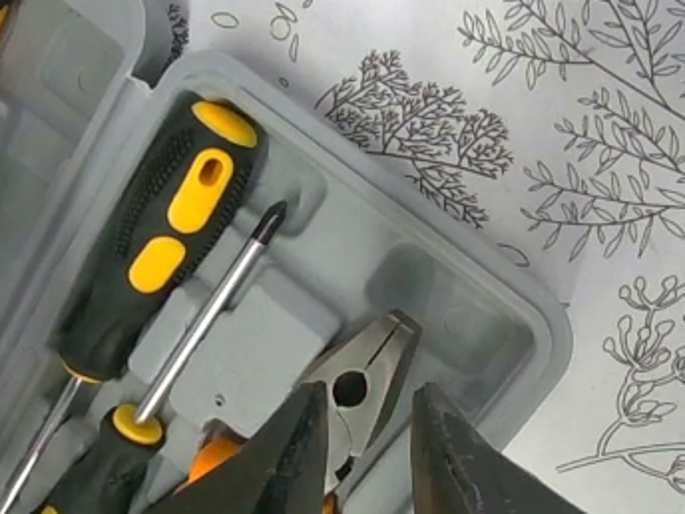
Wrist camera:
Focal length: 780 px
**Quick check: fingertips to the leafy table cover @ column 684, row 118, along the approach axis, how far? Roughly is fine.**
The along-axis distance from the fingertips to the leafy table cover @ column 684, row 118 works out to 7 cm.

**In which lateral direction, left or right, does the leafy table cover @ column 684, row 118 sit relative to the gripper?**
The lateral correction needed for the leafy table cover @ column 684, row 118 is to the right.

